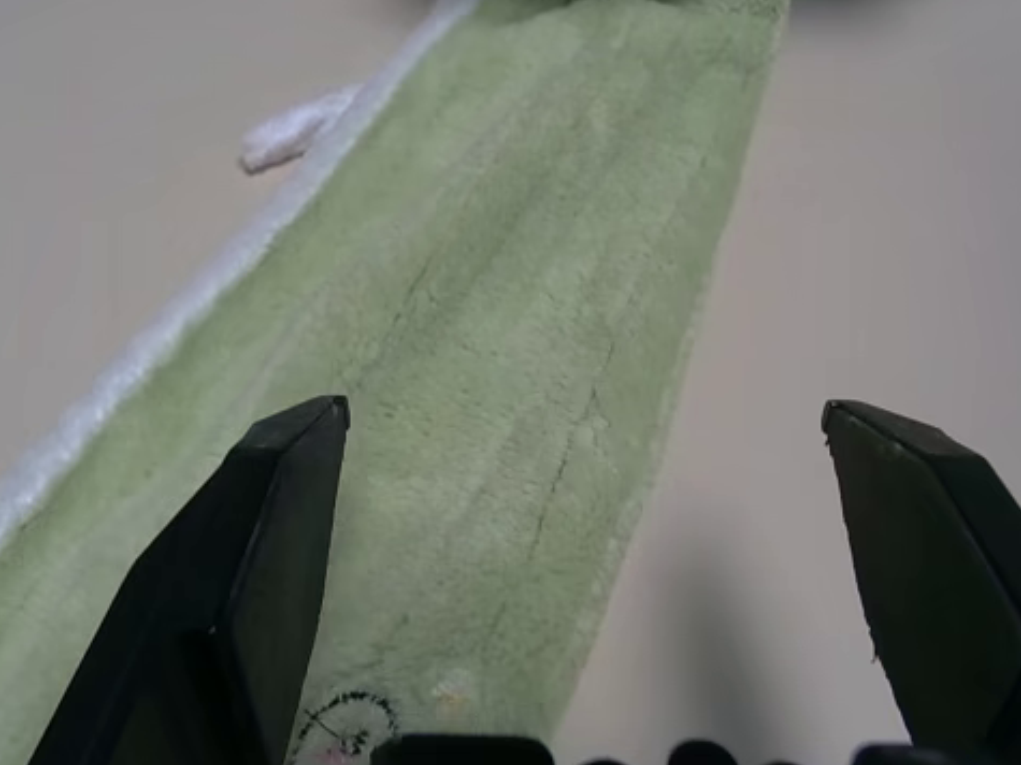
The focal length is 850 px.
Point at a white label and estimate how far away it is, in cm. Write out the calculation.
Location: (295, 130)
Edge pixels: (239, 158), (344, 110)
Span in pixels = √((344 - 239)² + (158 - 110)²) = 115 px
Real span ≈ 3.5 cm
Distance = focal length · real span / span in pixels = 850 · 3.5 / 115 = 25.9 cm
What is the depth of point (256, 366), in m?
0.18
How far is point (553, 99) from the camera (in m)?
0.24
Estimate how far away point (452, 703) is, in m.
0.14
